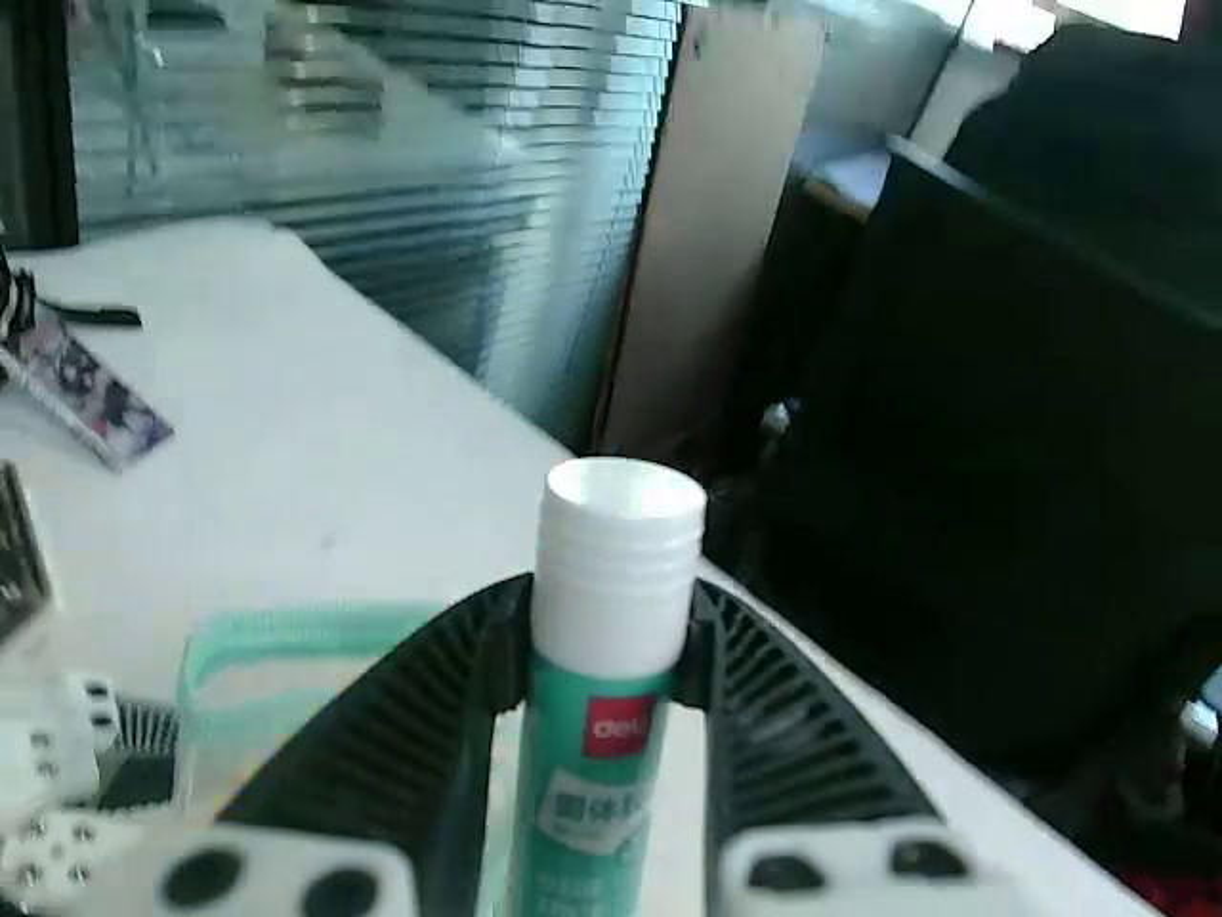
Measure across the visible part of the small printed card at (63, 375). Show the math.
Physical size: about 10.1 cm
Endpoints: (16, 329), (144, 454)
Size in the image = sqrt((144 - 16)^2 + (454 - 329)^2) = 179 px
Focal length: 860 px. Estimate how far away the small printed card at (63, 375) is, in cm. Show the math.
Distance from the camera = focal length * physical size / size in the image = 860 * 10.1 / 179 = 48.5 cm
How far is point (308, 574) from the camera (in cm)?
50.3
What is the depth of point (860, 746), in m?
0.094
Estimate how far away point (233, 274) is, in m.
0.705
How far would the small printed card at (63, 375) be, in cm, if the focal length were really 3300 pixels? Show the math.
Distance from the camera = focal length * physical size / size in the image = 3300 * 10.1 / 179 = 186.2 cm
